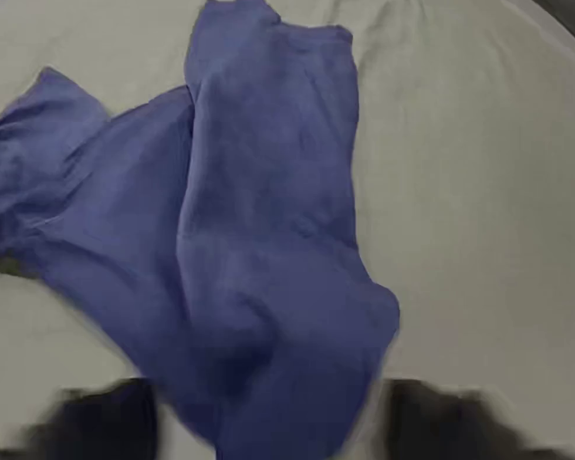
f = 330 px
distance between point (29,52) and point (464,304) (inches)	24.1
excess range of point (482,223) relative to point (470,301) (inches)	1.1
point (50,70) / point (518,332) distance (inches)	18.8
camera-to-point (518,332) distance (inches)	5.9
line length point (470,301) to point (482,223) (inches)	2.2
